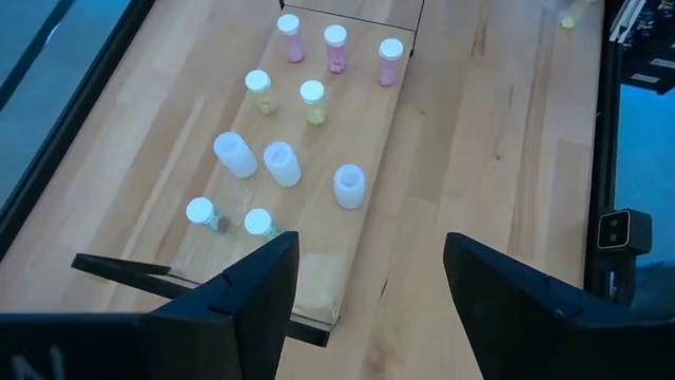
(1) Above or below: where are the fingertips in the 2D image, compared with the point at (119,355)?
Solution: Above
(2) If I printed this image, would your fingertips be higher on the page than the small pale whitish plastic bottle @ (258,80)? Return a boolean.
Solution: False
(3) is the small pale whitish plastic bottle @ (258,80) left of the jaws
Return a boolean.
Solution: True
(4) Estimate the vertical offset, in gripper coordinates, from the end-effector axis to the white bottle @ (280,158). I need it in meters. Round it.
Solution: 0.03 m down
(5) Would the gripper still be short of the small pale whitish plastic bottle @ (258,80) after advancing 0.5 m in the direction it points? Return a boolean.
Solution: False
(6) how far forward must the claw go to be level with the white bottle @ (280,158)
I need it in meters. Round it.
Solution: 0.25 m
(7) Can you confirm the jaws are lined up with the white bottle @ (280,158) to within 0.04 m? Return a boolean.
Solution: False
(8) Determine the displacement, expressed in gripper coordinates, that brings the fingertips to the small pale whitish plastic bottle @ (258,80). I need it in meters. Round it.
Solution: 0.10 m left / 0.04 m up / 0.31 m forward
